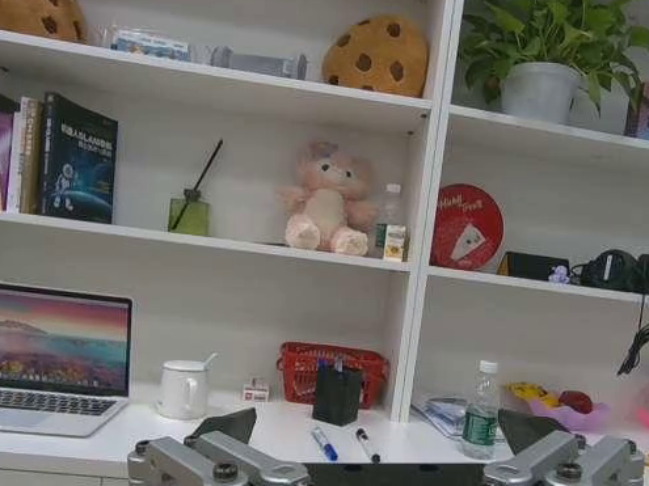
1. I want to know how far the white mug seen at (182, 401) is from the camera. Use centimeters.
Approximately 91 cm.
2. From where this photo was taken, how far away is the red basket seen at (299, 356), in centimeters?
Approximately 111 cm.
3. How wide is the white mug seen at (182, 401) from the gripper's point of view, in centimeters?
Approximately 8 cm.
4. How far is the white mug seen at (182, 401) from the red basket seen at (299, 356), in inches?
Approximately 11 in.
